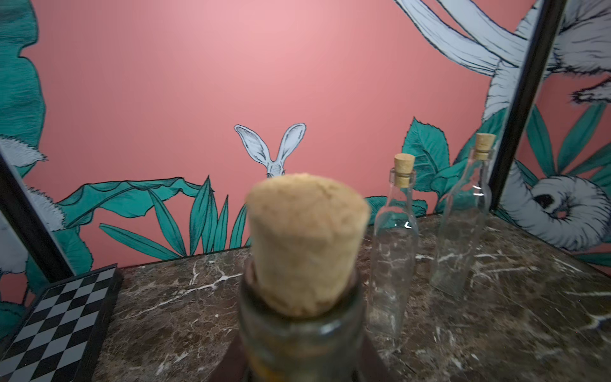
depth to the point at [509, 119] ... 604 mm
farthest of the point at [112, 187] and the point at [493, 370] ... the point at [112, 187]
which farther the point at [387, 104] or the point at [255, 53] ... the point at [387, 104]
